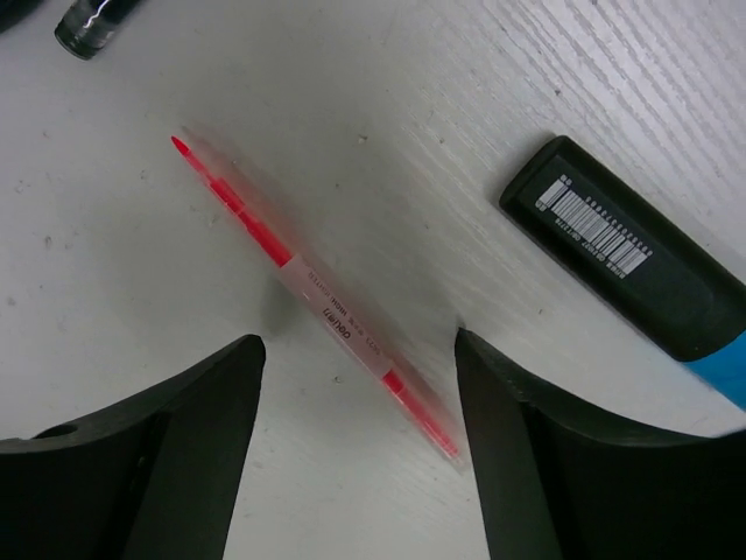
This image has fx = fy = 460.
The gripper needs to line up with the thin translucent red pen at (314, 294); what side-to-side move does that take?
Around 1.3 cm left.
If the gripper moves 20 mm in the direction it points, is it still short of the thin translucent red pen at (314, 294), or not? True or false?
False
